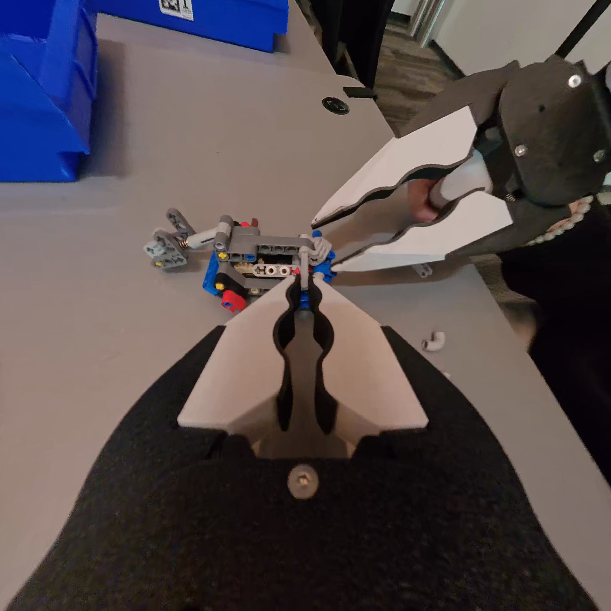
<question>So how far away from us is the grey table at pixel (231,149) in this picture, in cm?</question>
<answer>24 centimetres</answer>
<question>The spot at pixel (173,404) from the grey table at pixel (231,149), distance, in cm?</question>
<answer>24 centimetres</answer>
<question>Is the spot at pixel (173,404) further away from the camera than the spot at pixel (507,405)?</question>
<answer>no</answer>
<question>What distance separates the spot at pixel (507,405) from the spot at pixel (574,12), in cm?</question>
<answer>310 centimetres</answer>
